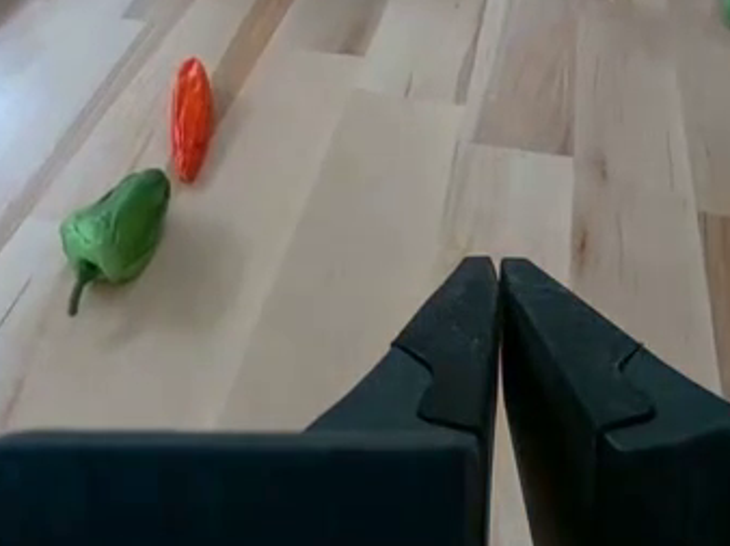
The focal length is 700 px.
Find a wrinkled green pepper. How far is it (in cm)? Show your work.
Location: (111, 231)
Edges: (91, 206), (137, 273)
Size in pixels = sqrt((137 - 91)^2 + (273 - 206)^2) = 81 px
Real size ≈ 2.4 cm
Distance from the camera = focal length * real size / size in pixels = 700 * 2.4 / 81 = 20.7 cm
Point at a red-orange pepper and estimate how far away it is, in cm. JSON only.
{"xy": [191, 104], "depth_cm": 25.9}
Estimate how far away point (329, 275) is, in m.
0.219
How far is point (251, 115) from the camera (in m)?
0.272
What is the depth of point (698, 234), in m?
0.239
